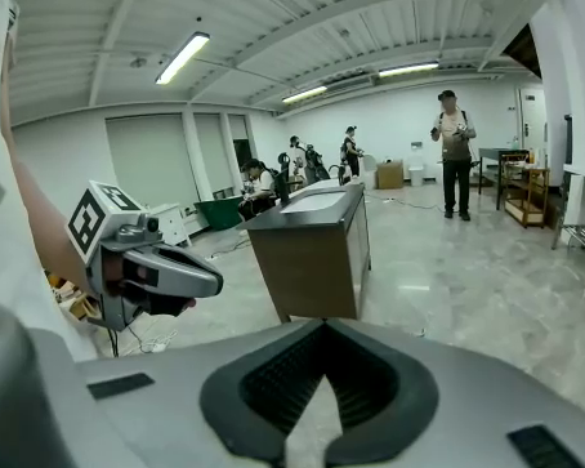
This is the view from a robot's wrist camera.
Operator: Give me the range from the camera to the surface at (x=338, y=96).
Options: 13.2 feet | 23.0 feet
Robot: 13.2 feet
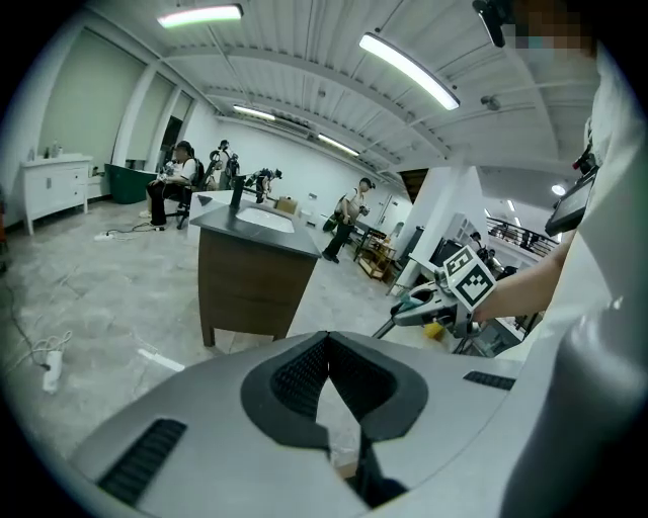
Operator: Give me the range from the camera to the surface at (x=327, y=175).
Options: 21.7 feet | 14.6 feet | 32.1 feet | 9.9 feet
Robot: 14.6 feet
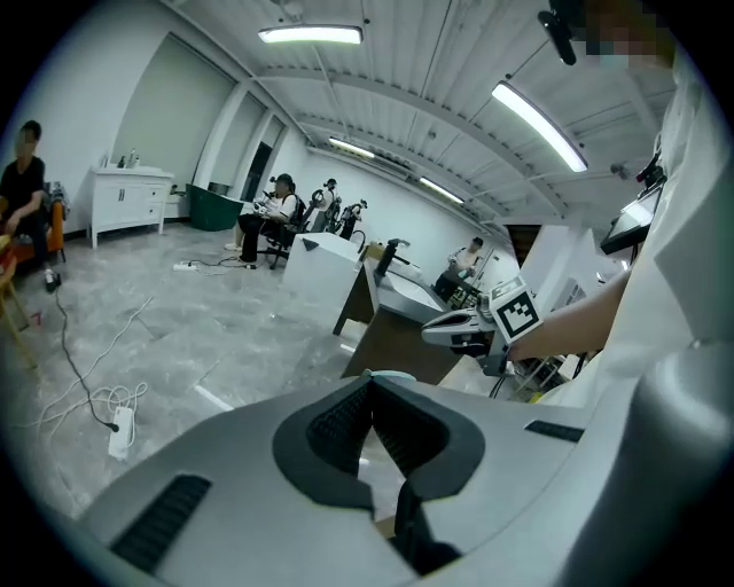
Operator: Give me the range from the camera to the surface at (x=257, y=169).
Options: 9.8 feet | 14.1 feet | 20.5 feet | 6.8 feet
Robot: 9.8 feet
